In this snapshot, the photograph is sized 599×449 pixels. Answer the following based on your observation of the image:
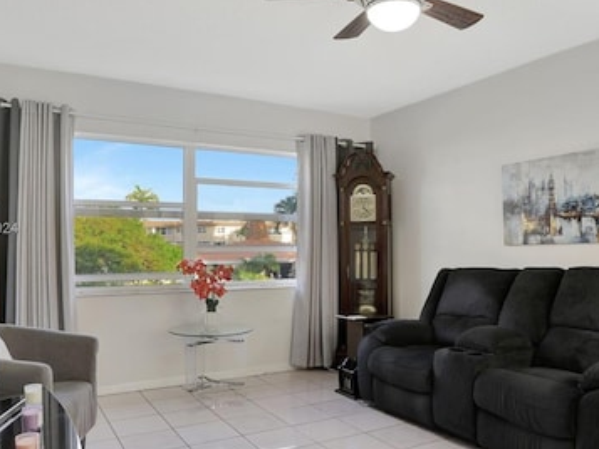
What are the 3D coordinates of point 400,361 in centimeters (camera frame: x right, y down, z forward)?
(70, 94, 365)

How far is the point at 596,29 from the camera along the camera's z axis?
3333mm

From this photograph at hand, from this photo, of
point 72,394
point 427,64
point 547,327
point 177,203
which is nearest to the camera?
point 72,394

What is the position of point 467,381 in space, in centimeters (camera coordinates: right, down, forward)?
(99, 93, 312)

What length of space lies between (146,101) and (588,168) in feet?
11.5

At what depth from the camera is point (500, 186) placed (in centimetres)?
420

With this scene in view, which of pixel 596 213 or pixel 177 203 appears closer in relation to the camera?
pixel 596 213

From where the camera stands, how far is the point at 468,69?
415cm

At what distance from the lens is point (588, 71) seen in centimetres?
358

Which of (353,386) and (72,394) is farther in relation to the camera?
(353,386)

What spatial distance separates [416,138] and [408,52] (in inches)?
56.0

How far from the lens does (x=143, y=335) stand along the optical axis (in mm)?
4622

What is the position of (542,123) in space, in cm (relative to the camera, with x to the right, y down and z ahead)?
(181, -75, 389)

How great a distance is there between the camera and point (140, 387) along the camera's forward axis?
4.61m

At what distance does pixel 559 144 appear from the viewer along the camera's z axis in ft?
12.4

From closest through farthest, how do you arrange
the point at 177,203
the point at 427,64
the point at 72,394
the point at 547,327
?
the point at 72,394, the point at 547,327, the point at 427,64, the point at 177,203

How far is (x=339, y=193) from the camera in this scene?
534 cm

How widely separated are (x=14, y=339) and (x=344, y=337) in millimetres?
2687

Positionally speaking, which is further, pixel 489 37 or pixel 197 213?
pixel 197 213

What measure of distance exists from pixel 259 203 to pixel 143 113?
1326 millimetres

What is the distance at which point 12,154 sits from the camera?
13.5ft

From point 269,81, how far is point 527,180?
2.21m

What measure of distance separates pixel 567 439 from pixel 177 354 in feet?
10.6
